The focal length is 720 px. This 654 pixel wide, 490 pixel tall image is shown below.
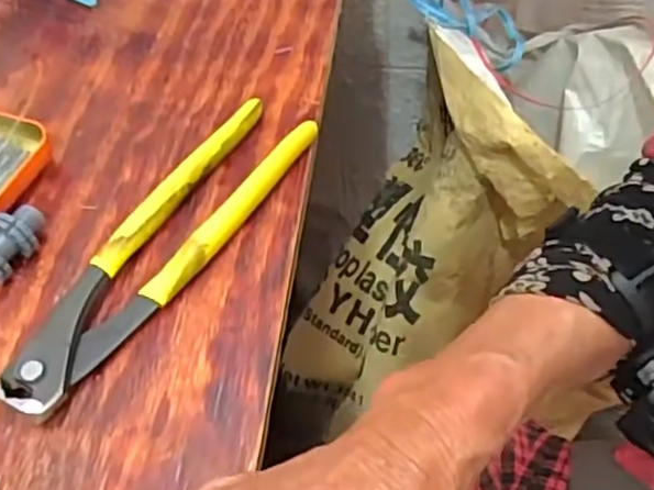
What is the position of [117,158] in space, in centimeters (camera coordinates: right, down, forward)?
(-11.7, -4.8, 40.8)

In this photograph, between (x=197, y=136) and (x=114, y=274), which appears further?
(x=197, y=136)

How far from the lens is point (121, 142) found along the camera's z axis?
1.365 ft

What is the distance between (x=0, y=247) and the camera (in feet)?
1.152

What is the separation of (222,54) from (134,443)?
260 mm

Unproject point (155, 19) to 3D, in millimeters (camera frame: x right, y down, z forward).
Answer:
(-114, -151, 489)

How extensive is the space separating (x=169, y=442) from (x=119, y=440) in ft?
0.070

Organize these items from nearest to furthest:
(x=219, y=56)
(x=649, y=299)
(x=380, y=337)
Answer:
(x=649, y=299) < (x=219, y=56) < (x=380, y=337)

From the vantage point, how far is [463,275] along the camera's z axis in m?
0.687

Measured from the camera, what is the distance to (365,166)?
1.171 metres

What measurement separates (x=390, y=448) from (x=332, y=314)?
2.010 ft

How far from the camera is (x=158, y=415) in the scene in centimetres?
31.1

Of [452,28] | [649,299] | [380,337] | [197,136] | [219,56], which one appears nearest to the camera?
[649,299]

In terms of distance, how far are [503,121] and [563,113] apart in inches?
6.97

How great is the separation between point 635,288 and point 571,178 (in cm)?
21.5

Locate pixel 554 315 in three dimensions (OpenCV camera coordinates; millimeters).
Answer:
(93, 29, 292)

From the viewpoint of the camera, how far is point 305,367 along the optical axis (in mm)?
891

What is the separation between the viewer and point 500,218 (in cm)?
69.4

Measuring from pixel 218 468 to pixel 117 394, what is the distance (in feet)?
0.186

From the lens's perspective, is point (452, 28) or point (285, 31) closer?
point (285, 31)

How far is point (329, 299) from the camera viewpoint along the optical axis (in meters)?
0.868

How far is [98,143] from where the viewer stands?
41.7 cm

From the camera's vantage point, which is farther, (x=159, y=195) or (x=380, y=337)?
(x=380, y=337)
